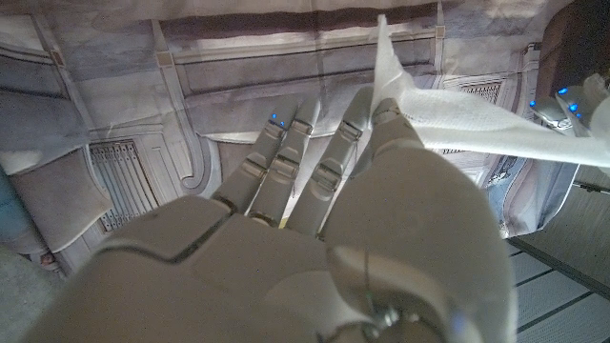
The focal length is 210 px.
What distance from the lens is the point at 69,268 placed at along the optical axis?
46.7cm

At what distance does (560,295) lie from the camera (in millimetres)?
1432

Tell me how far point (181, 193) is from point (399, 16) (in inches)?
24.69

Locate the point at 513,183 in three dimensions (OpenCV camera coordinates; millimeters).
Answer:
(774, 16, 802)

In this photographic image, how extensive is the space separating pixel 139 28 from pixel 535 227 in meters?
1.500

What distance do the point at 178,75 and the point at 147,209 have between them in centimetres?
28.7

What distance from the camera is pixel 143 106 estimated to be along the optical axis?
16.40 inches

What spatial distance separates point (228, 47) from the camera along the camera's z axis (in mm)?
417

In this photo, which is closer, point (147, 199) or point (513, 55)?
point (147, 199)

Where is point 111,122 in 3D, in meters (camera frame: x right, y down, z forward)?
(-0.392, -0.103, 0.420)

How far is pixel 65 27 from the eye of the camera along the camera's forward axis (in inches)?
14.33

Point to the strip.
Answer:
(477, 129)

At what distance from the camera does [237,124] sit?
1.539ft

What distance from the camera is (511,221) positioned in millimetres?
876

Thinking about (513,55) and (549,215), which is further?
(549,215)

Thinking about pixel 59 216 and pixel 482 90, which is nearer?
pixel 59 216

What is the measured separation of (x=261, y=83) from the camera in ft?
1.492

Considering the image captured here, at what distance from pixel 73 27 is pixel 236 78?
0.270 metres
